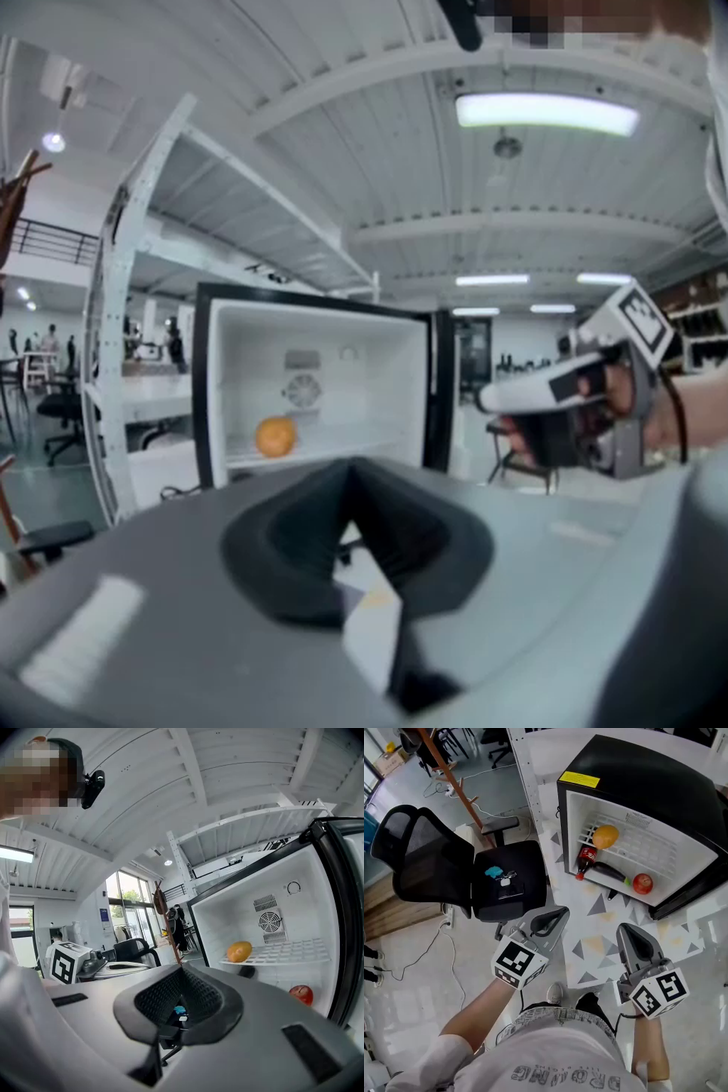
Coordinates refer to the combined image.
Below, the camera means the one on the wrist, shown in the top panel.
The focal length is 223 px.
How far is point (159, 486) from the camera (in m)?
0.52
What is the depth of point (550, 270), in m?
3.34
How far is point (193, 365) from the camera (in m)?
0.25
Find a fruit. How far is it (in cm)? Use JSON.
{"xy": [274, 438], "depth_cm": 32.2}
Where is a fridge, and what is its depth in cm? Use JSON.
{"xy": [317, 376], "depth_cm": 54.2}
